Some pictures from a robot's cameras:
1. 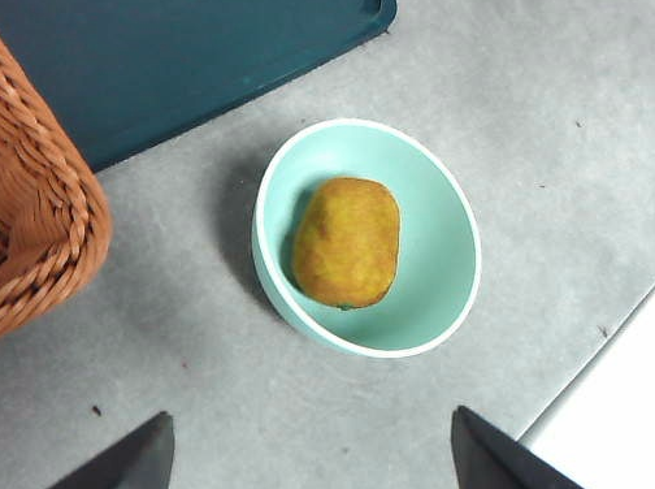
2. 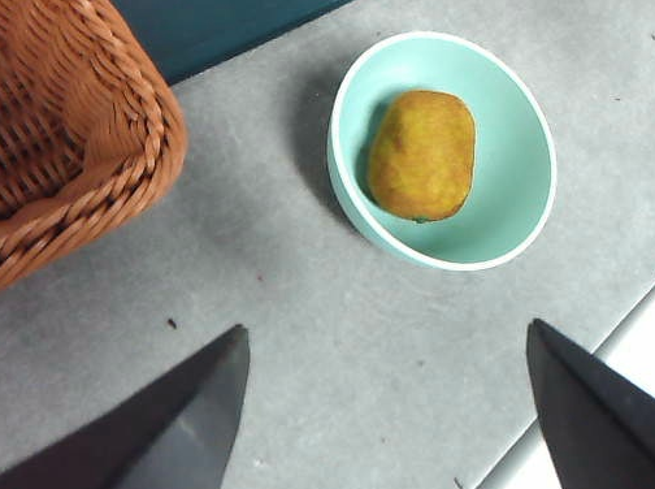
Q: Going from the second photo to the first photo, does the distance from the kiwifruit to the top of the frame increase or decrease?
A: Increase
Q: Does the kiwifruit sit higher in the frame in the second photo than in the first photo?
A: Yes
